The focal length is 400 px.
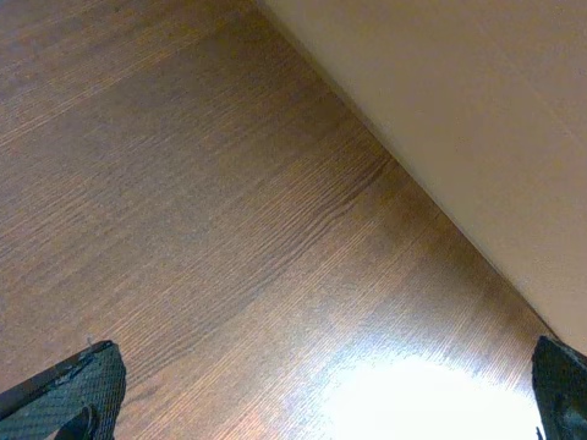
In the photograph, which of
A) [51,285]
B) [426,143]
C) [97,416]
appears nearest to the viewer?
[97,416]

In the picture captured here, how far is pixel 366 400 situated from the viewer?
1.364 ft

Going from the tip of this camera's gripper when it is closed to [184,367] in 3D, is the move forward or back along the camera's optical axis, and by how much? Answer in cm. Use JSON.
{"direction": "forward", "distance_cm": 29.0}

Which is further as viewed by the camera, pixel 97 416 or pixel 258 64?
pixel 258 64

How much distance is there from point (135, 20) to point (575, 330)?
25.89 inches

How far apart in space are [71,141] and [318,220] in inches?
10.92

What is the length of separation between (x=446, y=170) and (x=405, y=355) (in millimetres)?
226

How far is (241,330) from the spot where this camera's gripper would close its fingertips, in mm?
327

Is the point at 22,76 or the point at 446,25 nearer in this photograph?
the point at 446,25

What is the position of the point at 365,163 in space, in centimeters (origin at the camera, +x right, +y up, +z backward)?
(9.3, 7.3, -50.7)

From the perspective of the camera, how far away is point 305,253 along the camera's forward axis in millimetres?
449

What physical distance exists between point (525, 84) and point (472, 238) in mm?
216

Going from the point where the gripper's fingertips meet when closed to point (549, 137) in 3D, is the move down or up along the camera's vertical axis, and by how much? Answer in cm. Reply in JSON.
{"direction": "up", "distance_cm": 11.3}

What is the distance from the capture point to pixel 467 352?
46.2cm

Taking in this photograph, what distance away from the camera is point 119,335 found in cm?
38.0

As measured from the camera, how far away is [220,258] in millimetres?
424

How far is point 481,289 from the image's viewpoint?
19.44 inches

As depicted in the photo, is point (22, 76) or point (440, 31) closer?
point (440, 31)

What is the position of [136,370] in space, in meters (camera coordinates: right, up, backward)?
(-0.145, -0.140, -0.374)

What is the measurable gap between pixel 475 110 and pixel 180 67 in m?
0.34

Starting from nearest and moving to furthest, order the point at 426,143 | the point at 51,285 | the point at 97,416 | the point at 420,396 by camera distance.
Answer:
the point at 97,416 → the point at 51,285 → the point at 420,396 → the point at 426,143

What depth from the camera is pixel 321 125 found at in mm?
508

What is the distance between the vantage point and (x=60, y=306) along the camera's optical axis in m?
0.38

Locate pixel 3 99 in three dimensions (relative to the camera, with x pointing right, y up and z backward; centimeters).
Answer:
(-29.9, 12.4, -42.0)

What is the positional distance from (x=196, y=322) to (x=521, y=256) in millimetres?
384

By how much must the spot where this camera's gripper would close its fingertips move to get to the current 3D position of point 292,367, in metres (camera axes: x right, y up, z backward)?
(-0.005, -0.117, -0.313)

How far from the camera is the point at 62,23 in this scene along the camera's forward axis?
461mm
